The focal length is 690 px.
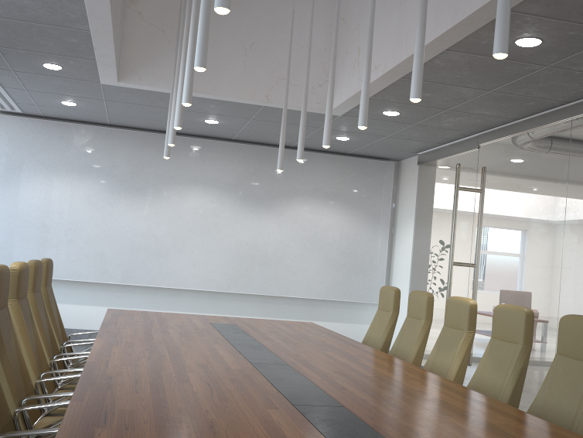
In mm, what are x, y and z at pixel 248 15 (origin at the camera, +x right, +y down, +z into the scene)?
(-526, -2494, 8444)

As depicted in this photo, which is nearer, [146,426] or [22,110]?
[146,426]

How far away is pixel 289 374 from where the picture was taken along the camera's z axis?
4121 millimetres

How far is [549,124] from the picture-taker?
25.3 feet

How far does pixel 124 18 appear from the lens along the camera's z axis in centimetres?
811

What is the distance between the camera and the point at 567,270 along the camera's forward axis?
716 centimetres

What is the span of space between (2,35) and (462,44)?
14.2 ft

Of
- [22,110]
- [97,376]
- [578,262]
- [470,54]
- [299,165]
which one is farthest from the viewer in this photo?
[299,165]

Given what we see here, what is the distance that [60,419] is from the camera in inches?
155

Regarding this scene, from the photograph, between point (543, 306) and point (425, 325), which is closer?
point (425, 325)

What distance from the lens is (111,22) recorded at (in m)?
5.93

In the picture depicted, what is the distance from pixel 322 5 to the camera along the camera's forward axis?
8.67m

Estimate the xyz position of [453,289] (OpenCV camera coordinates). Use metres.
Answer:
(2.26, 0.98, 9.59)

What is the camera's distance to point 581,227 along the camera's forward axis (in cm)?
700

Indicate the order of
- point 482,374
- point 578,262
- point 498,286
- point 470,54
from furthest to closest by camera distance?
point 498,286 → point 578,262 → point 470,54 → point 482,374

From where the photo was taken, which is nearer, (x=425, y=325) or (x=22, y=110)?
(x=425, y=325)

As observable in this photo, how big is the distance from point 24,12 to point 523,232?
577 centimetres

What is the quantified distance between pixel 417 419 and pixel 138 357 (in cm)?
190

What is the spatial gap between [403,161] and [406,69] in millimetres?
5504

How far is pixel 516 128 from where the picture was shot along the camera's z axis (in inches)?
329

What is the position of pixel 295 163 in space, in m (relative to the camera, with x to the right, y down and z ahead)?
(0.07, -0.93, 11.60)

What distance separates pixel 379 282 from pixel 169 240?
3.65m

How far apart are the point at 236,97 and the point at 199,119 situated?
172 cm
